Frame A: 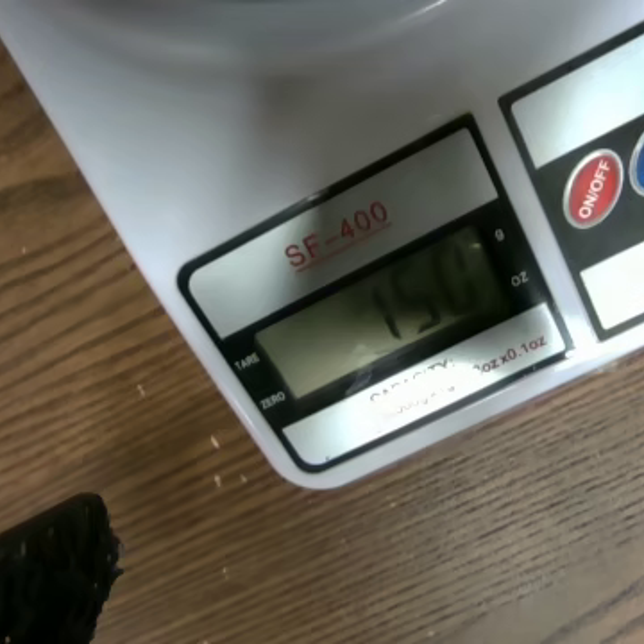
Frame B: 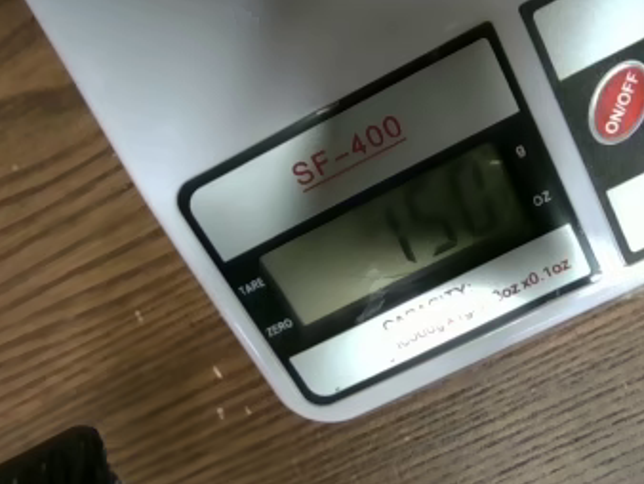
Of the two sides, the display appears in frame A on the right.
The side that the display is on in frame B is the right.
